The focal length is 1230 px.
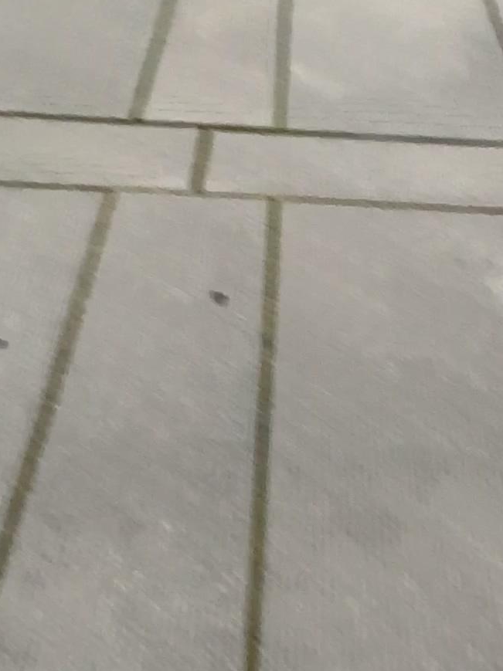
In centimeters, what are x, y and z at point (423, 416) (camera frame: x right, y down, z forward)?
(33, 15, 232)

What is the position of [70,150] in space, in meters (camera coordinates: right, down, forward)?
(-0.47, -0.48, 3.21)

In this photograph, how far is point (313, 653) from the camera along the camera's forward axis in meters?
1.83

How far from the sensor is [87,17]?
13.4ft

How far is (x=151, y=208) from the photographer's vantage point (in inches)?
116

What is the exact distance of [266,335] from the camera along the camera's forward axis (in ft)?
8.27

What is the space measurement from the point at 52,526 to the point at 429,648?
634 mm

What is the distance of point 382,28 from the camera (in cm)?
415

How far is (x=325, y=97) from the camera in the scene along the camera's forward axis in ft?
11.8

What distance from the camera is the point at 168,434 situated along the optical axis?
225 centimetres

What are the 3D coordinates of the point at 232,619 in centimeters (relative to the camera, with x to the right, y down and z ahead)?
(-3, 42, 188)

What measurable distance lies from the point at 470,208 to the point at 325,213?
37cm

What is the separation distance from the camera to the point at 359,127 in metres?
3.41

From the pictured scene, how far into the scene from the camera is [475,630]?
6.15ft
